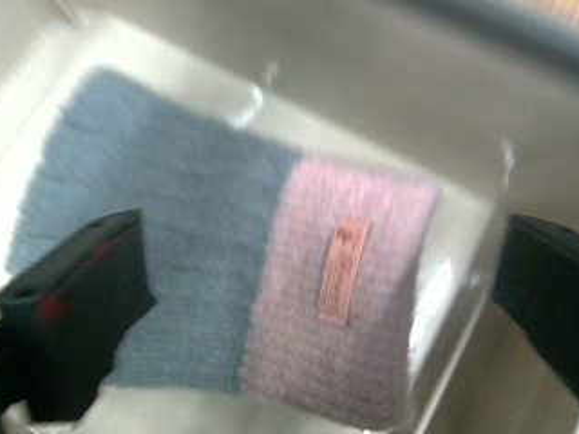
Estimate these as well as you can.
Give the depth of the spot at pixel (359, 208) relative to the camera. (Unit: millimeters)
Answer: 126 millimeters
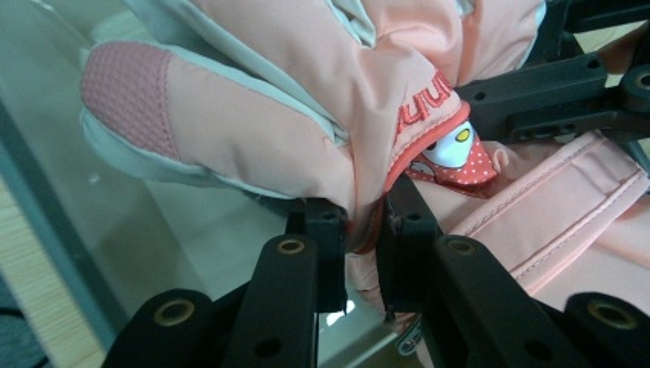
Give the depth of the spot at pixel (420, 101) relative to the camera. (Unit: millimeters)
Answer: 78 millimeters
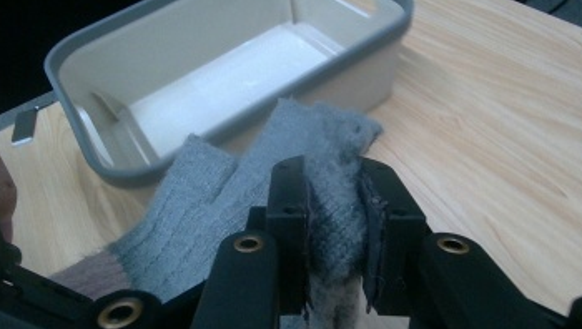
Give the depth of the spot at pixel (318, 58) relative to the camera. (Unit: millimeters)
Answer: 387 millimeters
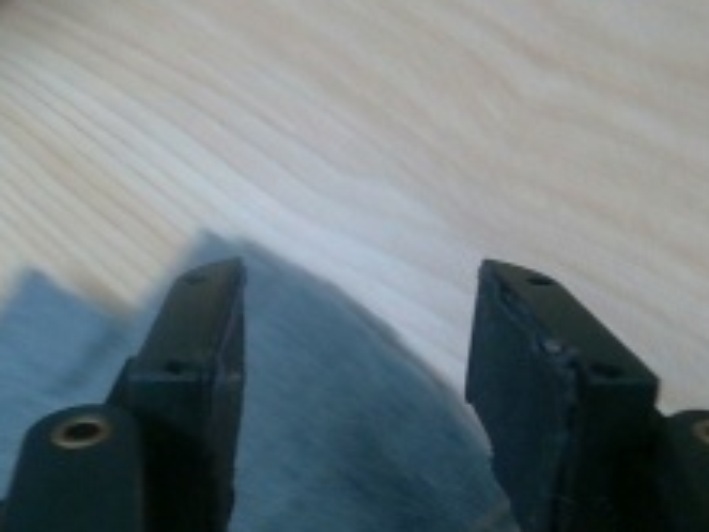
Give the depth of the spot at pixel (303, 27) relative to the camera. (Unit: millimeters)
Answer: 232 millimeters
